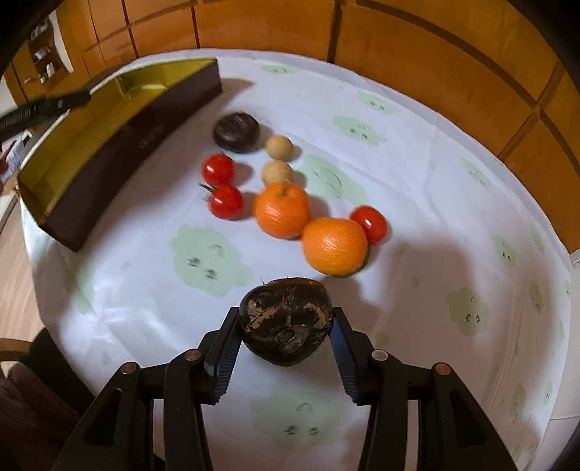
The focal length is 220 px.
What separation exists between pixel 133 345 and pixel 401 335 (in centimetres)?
19.5

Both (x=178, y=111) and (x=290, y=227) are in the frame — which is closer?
(x=290, y=227)

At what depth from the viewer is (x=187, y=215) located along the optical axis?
165 millimetres

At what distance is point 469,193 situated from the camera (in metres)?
0.205

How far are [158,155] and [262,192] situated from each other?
139mm

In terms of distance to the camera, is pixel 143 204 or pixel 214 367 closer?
pixel 214 367

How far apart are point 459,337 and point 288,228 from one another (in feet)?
0.568

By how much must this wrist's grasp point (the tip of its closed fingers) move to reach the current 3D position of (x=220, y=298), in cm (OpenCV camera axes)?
(-4.4, -0.6, 1.4)

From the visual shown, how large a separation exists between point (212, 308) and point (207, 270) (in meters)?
0.027

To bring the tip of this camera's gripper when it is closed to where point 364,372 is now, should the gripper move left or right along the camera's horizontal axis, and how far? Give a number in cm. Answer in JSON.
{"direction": "right", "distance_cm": 2.7}

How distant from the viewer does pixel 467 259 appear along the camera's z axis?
169mm

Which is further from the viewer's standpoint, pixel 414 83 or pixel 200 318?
pixel 414 83

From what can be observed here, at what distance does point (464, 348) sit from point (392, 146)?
227mm

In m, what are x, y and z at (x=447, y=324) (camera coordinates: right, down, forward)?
(0.136, 0.060, 0.144)

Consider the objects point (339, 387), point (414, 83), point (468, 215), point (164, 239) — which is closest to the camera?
point (339, 387)

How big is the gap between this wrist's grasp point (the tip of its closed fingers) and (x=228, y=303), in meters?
0.041

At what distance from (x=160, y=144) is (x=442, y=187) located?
319 millimetres

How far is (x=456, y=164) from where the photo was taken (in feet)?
0.728

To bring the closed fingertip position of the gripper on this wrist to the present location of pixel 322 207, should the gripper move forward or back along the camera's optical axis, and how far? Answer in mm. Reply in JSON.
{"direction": "forward", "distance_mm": 47}

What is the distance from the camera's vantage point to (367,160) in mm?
204

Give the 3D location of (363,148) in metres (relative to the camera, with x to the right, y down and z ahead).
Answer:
(0.084, -0.112, 0.211)

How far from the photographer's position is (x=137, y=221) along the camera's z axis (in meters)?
0.159

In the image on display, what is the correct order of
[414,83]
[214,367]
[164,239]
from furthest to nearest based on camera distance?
[414,83] → [164,239] → [214,367]

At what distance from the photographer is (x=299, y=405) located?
11.8 cm

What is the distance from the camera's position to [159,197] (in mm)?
169

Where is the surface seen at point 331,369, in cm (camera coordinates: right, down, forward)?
(3.0, 7.6, 12.9)

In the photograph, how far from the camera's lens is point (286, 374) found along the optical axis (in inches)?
4.97
